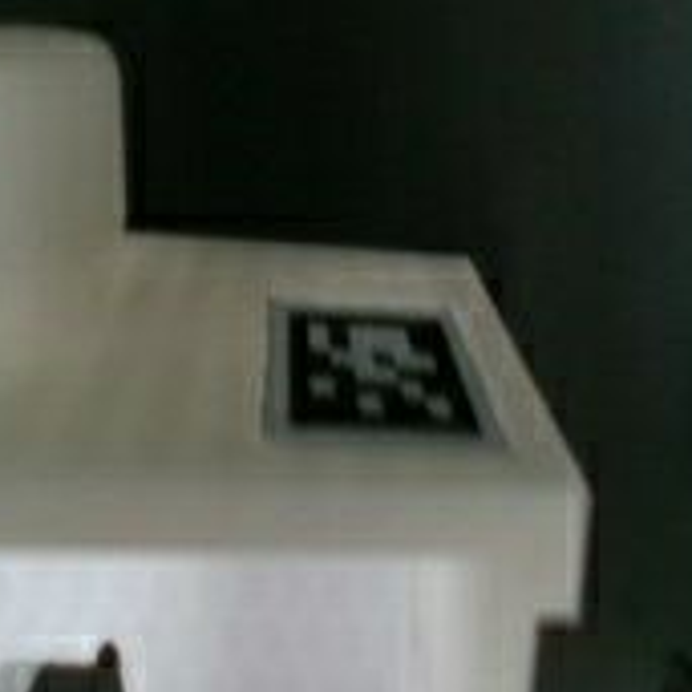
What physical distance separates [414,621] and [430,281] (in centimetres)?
3.4

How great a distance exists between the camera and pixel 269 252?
97 mm

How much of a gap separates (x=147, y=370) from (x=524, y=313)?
6.1 cm

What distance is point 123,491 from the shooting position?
0.180 ft

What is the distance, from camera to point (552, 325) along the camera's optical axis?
4.08 inches

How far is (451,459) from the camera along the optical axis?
62 millimetres

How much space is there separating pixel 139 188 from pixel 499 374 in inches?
2.14

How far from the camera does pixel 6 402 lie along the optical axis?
0.061 m

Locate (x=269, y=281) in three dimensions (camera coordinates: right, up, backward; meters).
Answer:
(-0.011, 0.005, -0.090)

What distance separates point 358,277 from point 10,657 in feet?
0.222

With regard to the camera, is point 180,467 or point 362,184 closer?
point 180,467

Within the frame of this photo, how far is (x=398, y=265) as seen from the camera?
9.7cm

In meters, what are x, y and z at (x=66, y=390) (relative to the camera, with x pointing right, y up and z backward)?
(-0.028, -0.002, -0.064)

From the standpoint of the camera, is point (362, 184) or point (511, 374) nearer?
point (511, 374)

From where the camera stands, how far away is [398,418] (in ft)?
0.219

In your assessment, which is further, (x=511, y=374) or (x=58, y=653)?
(x=58, y=653)

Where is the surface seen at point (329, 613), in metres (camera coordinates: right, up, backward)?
(-0.003, -0.026, -0.109)

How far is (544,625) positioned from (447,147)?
5.2 cm

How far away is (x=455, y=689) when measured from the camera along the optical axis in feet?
0.239

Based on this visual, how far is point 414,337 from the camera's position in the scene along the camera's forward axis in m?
0.081

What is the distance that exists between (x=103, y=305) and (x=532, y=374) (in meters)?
0.066
